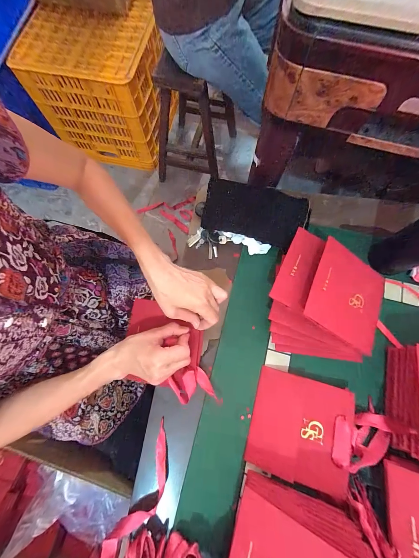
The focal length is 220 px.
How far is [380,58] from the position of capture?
23.8cm

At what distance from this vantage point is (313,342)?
0.36m

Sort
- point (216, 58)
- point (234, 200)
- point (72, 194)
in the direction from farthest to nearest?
point (72, 194) > point (216, 58) > point (234, 200)

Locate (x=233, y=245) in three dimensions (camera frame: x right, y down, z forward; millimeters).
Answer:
(47, -66, 439)

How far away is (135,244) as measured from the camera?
317 mm

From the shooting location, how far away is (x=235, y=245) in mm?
439

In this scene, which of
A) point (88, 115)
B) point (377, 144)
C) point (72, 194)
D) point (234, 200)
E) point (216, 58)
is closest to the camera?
point (377, 144)

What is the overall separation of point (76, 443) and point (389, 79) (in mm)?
767

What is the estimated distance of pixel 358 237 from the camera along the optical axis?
17.53 inches

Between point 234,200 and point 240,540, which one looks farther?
point 234,200

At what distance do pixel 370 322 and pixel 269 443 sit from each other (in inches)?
9.94

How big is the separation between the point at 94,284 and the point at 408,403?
20.77 inches

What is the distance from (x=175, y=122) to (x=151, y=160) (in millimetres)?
296

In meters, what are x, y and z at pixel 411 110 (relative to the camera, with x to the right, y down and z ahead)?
(0.242, -0.203, 0.273)

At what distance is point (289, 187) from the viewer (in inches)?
18.62

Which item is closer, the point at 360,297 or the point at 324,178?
the point at 360,297

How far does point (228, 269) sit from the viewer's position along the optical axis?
441mm

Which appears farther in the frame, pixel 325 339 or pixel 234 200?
pixel 234 200

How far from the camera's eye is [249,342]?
1.315ft

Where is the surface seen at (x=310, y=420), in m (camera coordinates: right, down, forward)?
(0.154, 0.217, 0.348)

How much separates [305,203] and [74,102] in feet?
3.13

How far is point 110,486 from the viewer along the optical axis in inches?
16.01

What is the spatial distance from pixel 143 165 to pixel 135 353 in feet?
3.27
